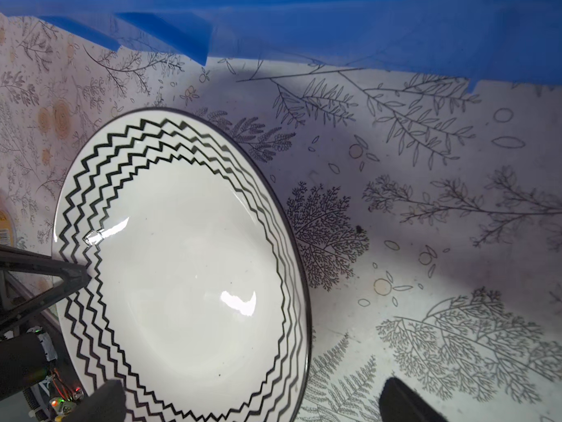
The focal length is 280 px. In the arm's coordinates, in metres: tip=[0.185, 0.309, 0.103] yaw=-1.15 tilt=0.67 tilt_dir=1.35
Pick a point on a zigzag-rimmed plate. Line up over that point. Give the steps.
Zigzag-rimmed plate: at (188, 316)
Going straight down, the gripper lands at: (301, 343)
Error right in the image ≈ -0.103 m
Error up in the image ≈ -0.014 m, ignoring height (the point only appears above the landing spot because of the viewpoint)
Image right, in the arm's axes = (cos(yaw), sin(yaw)) = (cos(-1.15), sin(-1.15)) = (0.408, -0.913)
Image up, in the arm's axes = (-sin(yaw), cos(yaw)) = (0.913, 0.408)
Move = error right × image right + error up × image up = -0.103 × (0.408, -0.913) + (-0.014) × (0.913, 0.408) = (-0.055, 0.088) m
Goal = tip + move = (0.185, 0.309) + (-0.055, 0.088) = (0.130, 0.397) m
Length of the move = √((-0.055)² + 0.088²) = 0.104 m
Lined up already (within 0.02 m)? 0.104 ≥ 0.02, so no
